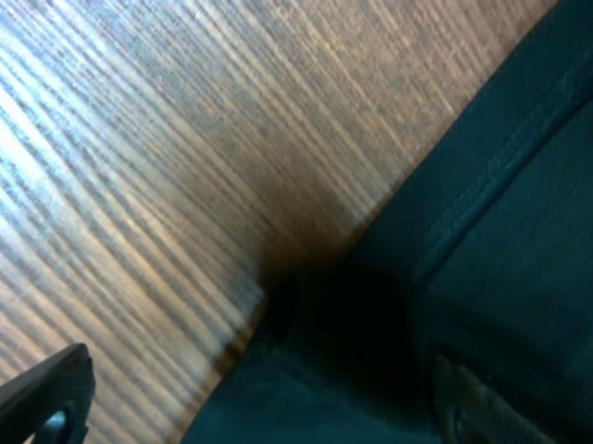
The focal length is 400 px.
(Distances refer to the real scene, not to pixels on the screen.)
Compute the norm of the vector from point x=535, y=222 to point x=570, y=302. About 0.032 metres.
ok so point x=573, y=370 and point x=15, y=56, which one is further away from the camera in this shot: Point x=573, y=370.
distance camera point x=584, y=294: About 0.127 metres.
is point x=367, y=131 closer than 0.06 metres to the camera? No.
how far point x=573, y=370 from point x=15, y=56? About 0.185 metres.
